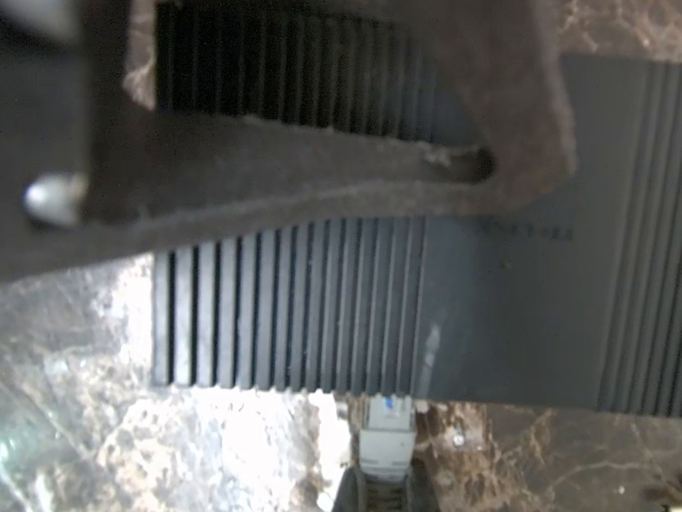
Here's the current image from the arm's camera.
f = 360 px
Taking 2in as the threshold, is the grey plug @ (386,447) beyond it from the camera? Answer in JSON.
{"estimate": true}
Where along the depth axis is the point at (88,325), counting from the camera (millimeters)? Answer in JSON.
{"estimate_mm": 105}
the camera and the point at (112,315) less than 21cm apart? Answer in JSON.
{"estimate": true}
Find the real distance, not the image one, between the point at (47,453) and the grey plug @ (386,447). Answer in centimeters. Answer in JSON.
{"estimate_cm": 9.3}
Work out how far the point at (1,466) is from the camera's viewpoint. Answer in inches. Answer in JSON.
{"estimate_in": 4.3}
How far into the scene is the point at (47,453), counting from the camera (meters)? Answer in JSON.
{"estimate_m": 0.108}
